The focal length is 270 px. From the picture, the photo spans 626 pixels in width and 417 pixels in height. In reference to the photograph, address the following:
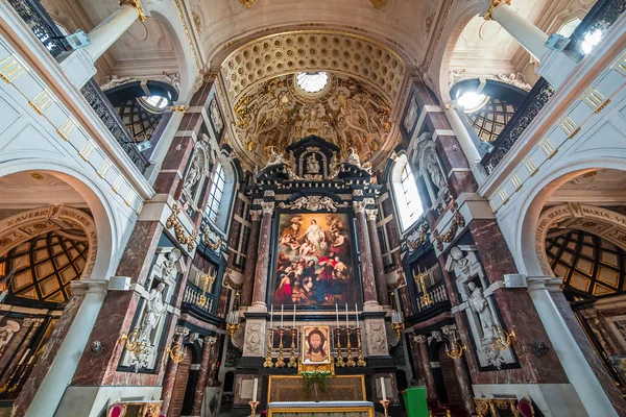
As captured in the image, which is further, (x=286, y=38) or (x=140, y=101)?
(x=286, y=38)

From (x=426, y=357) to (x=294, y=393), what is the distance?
4.63 meters

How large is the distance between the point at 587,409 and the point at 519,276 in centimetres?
231

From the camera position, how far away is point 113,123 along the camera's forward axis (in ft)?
21.3

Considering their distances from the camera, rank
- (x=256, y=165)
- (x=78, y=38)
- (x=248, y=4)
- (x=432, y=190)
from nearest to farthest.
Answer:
(x=78, y=38) → (x=432, y=190) → (x=248, y=4) → (x=256, y=165)

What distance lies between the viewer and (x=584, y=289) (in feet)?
28.0

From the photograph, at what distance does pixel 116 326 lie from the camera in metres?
5.68

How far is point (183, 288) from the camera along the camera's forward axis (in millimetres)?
8562

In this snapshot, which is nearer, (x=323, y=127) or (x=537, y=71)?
(x=537, y=71)

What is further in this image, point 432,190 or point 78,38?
point 432,190

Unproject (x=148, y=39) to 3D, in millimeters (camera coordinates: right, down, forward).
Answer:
(-6695, -6907, 10984)

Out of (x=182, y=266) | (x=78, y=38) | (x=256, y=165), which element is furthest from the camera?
(x=256, y=165)

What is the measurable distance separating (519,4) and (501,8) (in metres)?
3.75

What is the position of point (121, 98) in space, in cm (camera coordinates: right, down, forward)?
(-751, -432, 1057)

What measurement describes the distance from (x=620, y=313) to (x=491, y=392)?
17.9ft

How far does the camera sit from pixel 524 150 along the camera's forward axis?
19.6 feet

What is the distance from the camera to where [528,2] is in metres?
9.40

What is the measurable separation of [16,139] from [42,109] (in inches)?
30.0

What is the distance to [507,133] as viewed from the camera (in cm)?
662

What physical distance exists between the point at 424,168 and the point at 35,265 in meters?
14.4

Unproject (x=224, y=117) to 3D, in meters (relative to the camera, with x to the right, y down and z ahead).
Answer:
(-4.16, -4.31, 12.73)

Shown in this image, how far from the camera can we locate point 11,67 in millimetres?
4117

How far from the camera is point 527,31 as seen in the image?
6.20 m
